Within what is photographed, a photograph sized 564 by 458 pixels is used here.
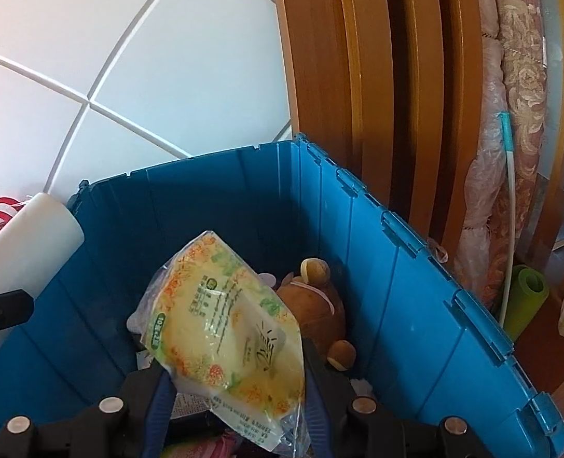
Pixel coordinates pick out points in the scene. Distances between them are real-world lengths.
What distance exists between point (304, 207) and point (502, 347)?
1.391 feet

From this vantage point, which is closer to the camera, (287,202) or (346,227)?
(346,227)

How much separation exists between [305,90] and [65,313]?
56.3 centimetres

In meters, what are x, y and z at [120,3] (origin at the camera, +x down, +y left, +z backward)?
(-0.497, 0.312, -0.489)

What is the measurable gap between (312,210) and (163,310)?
0.437 metres

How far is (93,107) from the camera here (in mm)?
586

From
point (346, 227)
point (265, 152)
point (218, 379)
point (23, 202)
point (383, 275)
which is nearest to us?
point (218, 379)

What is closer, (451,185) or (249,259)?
(249,259)

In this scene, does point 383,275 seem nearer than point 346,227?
Yes

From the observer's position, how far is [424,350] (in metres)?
0.241

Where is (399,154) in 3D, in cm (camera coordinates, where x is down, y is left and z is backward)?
(-17.6, -27.6, -69.9)

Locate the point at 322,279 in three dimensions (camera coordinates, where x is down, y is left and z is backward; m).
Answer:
(0.062, -0.051, -0.389)

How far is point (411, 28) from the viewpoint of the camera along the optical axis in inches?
21.37

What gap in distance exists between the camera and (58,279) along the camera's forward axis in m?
0.312

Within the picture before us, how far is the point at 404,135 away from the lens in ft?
2.224

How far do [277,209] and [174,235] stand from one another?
0.668 feet

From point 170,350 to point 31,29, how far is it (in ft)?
2.582

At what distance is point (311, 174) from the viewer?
1.650 ft

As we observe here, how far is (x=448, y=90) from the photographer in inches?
25.49

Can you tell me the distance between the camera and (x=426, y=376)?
0.769ft

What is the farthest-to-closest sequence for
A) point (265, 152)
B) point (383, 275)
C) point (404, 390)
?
point (265, 152)
point (383, 275)
point (404, 390)

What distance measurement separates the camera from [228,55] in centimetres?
62.1

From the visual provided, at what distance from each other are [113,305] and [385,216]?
16.57 inches
